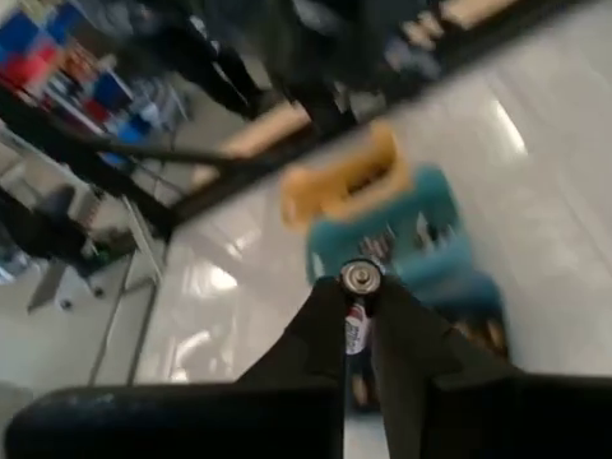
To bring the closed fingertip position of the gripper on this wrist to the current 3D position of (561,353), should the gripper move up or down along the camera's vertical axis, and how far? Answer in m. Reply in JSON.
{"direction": "down", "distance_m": 0.072}

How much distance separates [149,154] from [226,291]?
0.248 metres

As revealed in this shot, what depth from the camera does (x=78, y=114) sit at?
336.2cm

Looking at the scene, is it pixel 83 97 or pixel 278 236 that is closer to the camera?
pixel 278 236

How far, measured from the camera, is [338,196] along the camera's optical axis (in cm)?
52.8

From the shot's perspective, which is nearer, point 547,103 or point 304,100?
point 547,103

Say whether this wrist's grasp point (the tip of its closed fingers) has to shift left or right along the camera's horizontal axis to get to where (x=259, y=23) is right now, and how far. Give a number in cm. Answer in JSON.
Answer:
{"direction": "left", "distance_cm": 3.6}

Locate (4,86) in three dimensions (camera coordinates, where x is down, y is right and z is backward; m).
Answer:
(-0.196, -0.412, -0.568)

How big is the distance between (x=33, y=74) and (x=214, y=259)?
11.310 feet

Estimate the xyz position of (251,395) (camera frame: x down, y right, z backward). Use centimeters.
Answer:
(1.4, -0.4, -3.4)

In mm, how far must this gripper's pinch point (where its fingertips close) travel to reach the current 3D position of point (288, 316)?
384

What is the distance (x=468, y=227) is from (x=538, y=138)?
0.118 meters

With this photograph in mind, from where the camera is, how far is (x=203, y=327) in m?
0.570

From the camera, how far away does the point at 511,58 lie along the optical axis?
500 millimetres

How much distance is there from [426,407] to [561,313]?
306 millimetres

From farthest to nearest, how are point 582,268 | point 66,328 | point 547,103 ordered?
point 66,328
point 547,103
point 582,268

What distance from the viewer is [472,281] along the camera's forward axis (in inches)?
12.19

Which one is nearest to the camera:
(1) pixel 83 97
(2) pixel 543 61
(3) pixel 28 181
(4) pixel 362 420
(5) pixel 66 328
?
(4) pixel 362 420

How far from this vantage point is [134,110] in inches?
140.95

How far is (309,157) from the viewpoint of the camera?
25.46 inches

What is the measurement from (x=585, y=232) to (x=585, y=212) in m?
0.021

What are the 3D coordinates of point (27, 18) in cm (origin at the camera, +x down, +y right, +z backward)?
(-161.0, -212.6, -316.6)

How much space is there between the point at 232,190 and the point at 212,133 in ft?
8.213

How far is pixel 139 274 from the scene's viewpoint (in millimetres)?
769

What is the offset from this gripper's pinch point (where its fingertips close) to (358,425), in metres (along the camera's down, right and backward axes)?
(0.152, 0.033, -0.247)

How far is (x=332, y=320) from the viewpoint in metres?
0.077

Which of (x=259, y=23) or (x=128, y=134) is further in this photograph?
(x=128, y=134)
